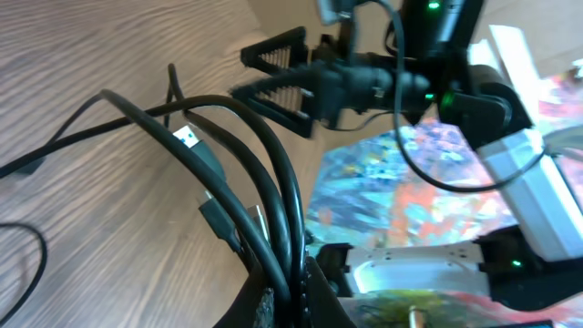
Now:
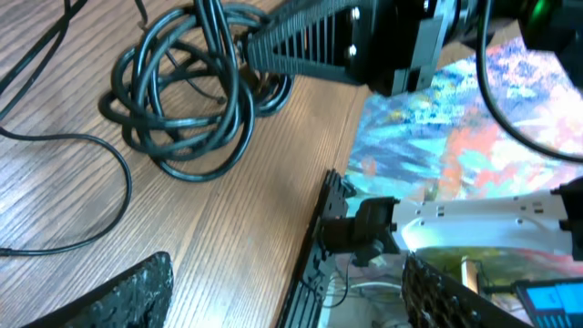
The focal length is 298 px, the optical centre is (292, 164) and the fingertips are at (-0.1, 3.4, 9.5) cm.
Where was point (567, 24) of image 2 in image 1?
[458, 107]
